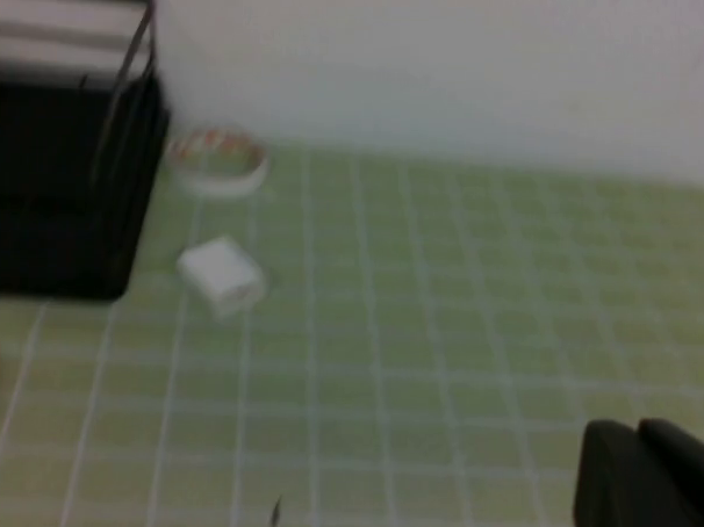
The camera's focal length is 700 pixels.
The distance from pixel column 402, row 303 to the rack located at column 52, row 221 is 267 mm.
The vector from pixel column 33, row 224 to pixel column 303, row 374 has a length of 213 mm.
The rack located at column 52, row 221 lies at roughly 488 mm from the camera.
The segment joining pixel column 402, row 340 and pixel column 379, row 457 has a length of 107 mm.
The estimated depth of pixel column 303, row 374 from the camera is 503 mm.
Of pixel column 42, row 499 and pixel column 402, row 340, the one in front from the camera's view is pixel column 42, row 499.
The direct distance between pixel column 76, row 243 and pixel column 42, row 499 works out to 175 mm.
